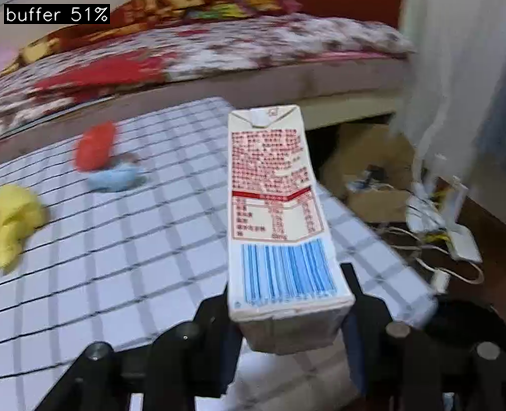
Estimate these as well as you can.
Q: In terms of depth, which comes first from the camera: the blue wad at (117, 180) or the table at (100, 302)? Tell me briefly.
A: The table is in front.
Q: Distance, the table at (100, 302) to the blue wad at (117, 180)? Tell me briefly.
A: Roughly 161 millimeters.
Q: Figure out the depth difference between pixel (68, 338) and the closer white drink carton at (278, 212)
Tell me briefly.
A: Approximately 98 millimeters.
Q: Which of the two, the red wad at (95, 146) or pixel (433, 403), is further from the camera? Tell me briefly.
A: The red wad at (95, 146) is the more distant one.
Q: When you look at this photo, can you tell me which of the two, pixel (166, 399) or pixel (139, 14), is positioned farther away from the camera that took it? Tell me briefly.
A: Probably pixel (139, 14).
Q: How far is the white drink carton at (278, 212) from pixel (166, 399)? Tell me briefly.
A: About 72 millimeters apart.
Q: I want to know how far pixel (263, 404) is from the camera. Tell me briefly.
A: About 171 millimeters.
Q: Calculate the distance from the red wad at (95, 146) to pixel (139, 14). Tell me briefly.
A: roughly 1296 millimeters
